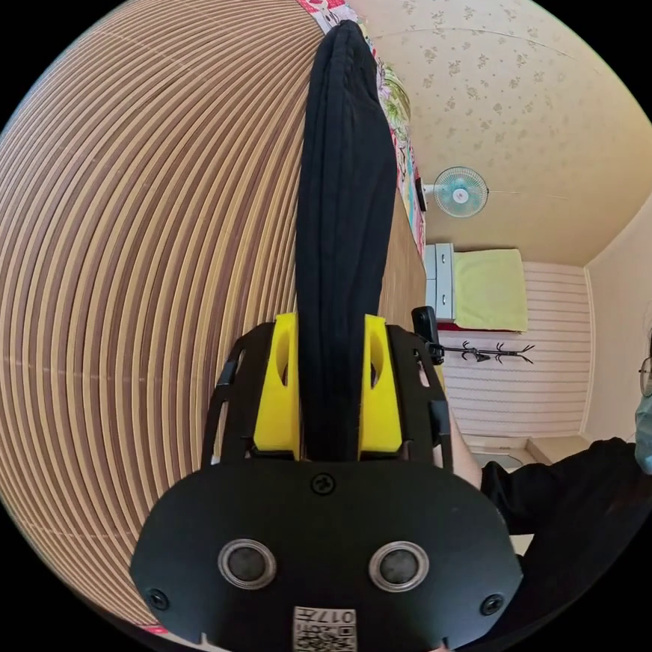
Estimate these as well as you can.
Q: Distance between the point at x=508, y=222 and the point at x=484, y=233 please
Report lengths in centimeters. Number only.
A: 34
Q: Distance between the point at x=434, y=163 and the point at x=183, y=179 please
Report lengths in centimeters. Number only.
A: 183
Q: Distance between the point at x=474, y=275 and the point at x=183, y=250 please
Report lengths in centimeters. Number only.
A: 284
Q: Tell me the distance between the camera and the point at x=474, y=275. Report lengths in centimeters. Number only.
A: 214
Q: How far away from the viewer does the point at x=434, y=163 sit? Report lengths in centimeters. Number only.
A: 118
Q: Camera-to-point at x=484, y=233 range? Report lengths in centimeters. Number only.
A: 185
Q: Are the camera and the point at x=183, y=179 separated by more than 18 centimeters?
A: No
